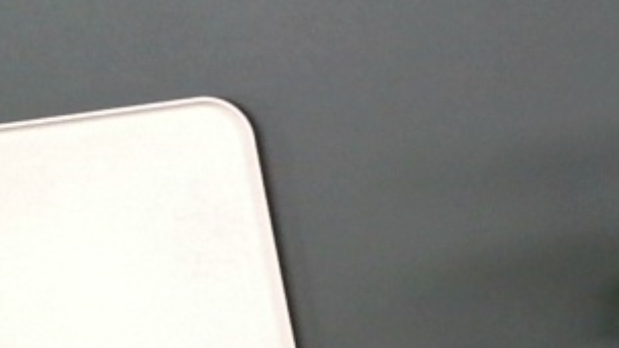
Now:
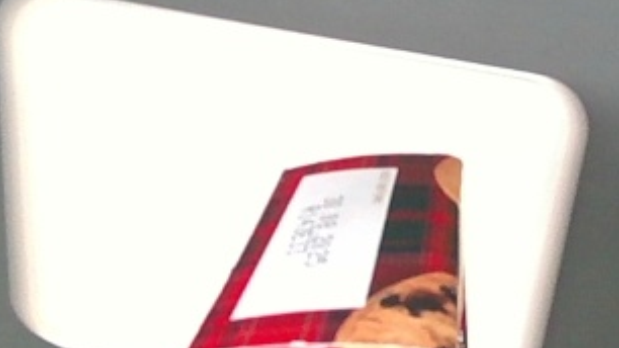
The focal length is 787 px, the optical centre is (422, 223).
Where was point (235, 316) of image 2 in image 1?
moved
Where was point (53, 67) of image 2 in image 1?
out of view
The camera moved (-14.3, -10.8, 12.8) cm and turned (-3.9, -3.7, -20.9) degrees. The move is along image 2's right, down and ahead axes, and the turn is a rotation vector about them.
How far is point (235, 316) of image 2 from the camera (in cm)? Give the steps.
Match in image 1: it moved, so can't triangulate
Estimated depth ≈ 10.9 cm
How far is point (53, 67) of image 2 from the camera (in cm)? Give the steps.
Match in image 1: out of view, so can't triangulate
Estimated depth ≈ 43.5 cm
